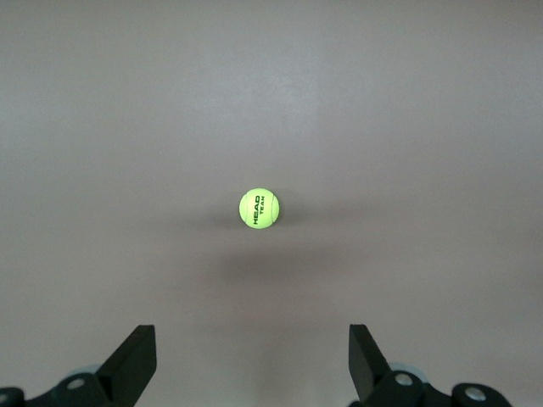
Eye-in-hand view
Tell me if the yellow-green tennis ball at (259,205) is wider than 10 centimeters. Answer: No.
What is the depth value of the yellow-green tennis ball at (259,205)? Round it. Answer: The depth is 52 centimeters.
